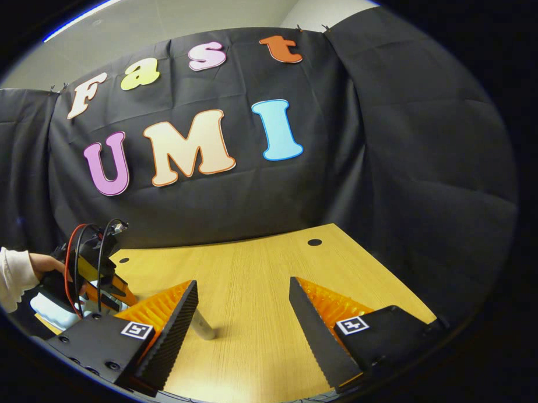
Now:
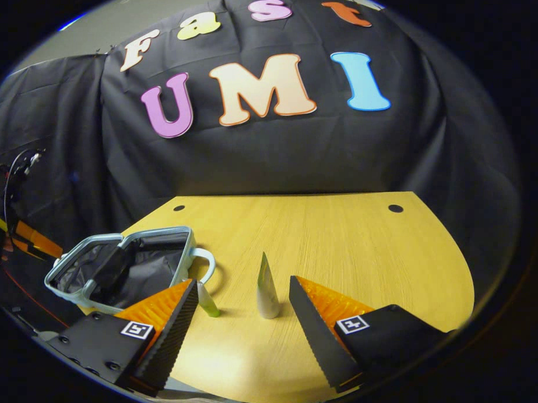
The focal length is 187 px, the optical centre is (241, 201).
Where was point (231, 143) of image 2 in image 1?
[163, 202]
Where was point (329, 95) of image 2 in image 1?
[247, 150]
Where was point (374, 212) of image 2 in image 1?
[295, 248]
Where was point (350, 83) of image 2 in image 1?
[266, 134]
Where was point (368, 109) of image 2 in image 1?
[282, 158]
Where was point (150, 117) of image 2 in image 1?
[92, 173]
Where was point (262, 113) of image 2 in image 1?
[188, 173]
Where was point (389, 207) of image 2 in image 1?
[309, 242]
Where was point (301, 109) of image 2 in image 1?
[221, 166]
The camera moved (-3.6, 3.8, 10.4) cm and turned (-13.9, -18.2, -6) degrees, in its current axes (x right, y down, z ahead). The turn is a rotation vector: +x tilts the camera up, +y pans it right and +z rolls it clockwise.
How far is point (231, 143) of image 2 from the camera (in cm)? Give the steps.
In image 1: (163, 202)
Lens distortion: too large to triangulate
Depth ~ 68.0 cm
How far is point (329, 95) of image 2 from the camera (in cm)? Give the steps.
In image 1: (247, 150)
Lens distortion: too large to triangulate
Depth ~ 50.6 cm
